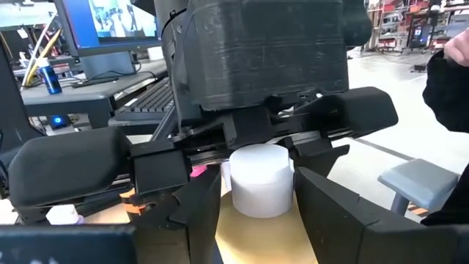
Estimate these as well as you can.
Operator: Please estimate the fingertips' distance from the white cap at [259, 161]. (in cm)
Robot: 1.3 cm
